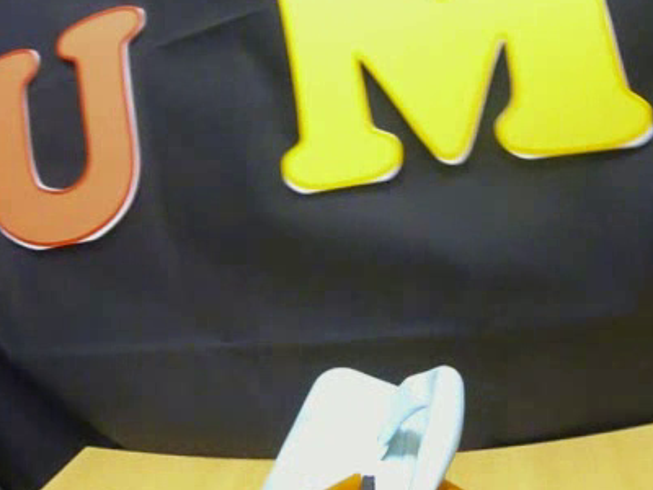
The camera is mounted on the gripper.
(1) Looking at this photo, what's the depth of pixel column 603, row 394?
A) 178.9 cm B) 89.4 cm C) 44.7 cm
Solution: C
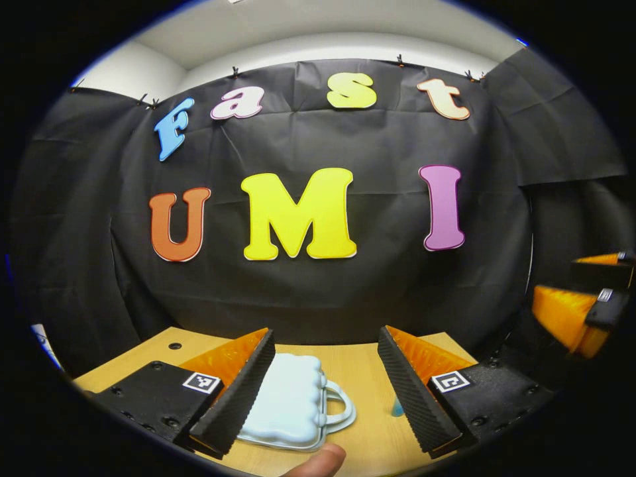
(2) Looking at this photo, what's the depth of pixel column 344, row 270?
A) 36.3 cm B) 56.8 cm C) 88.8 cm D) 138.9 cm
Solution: B
